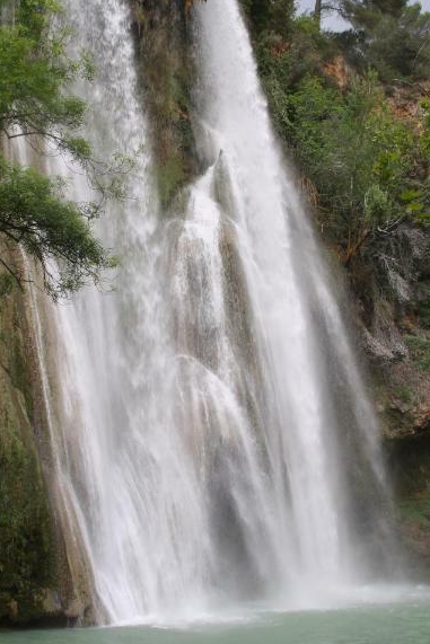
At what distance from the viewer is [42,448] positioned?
1170 cm

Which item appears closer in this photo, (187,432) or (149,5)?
(187,432)

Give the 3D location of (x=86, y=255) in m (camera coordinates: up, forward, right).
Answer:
(0.61, 7.18, -1.18)

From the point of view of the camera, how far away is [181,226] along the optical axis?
18.4 m

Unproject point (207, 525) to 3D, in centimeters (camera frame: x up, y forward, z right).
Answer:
(-364, 1430, -15)

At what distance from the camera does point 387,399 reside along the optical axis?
2022cm

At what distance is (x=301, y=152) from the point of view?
2320cm

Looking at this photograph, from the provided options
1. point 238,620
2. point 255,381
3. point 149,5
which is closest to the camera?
point 238,620

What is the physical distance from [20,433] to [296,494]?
23.8 feet

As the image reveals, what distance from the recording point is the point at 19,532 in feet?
35.0

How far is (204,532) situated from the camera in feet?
46.5

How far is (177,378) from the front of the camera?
631 inches

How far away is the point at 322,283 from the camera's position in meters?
20.8

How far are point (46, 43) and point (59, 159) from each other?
7.50 meters

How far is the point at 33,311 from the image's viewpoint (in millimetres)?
12730

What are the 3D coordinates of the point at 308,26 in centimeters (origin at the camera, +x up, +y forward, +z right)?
(1052, 2785, 333)

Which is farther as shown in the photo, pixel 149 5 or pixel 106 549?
pixel 149 5

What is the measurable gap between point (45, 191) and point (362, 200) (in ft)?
54.0

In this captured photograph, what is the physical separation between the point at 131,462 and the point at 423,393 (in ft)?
30.8

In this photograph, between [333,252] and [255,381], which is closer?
[255,381]

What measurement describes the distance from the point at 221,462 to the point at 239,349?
292cm

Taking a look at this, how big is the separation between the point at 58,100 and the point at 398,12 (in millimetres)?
31171

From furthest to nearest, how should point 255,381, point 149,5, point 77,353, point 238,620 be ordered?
point 149,5
point 255,381
point 77,353
point 238,620
